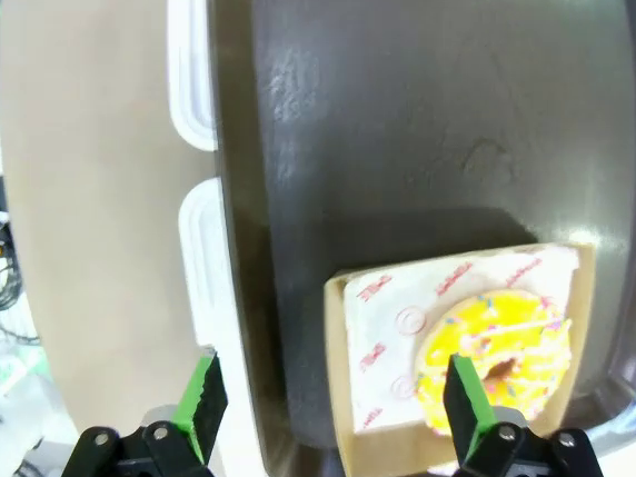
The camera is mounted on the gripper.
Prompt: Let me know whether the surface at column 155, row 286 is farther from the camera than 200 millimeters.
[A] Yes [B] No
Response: A

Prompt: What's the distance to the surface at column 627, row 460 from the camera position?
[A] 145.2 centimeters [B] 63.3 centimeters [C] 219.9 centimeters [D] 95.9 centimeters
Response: B

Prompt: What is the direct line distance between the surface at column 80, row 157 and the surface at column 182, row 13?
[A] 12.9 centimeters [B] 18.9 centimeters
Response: B

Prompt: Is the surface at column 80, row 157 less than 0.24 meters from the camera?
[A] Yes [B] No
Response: B

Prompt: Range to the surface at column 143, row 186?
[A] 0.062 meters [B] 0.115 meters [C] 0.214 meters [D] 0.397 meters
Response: D

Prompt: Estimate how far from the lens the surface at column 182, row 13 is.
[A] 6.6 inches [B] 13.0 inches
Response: B

